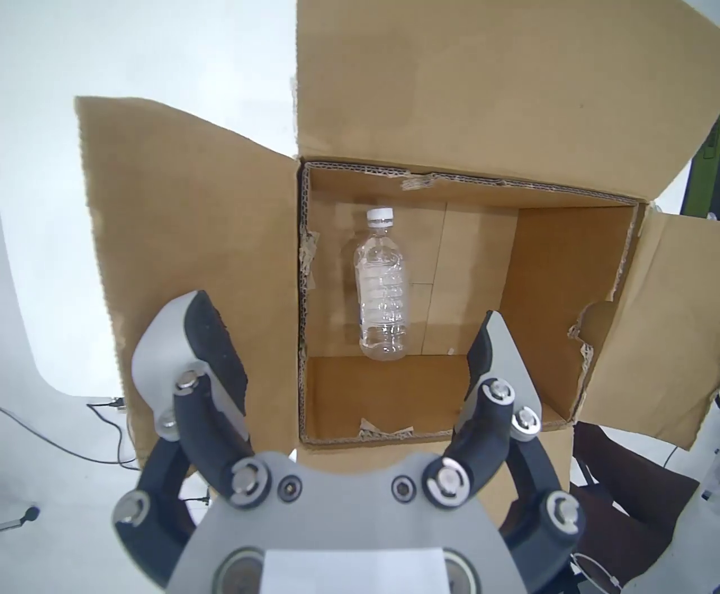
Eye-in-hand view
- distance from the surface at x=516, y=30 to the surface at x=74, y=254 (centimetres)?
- 46.6 cm
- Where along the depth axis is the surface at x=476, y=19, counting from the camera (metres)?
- 0.126 m
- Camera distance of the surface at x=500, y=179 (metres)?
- 0.193 m
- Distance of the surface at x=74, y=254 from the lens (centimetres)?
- 30.4 cm
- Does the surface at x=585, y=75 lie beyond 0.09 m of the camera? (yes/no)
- yes
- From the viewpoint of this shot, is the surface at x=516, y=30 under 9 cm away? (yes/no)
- no
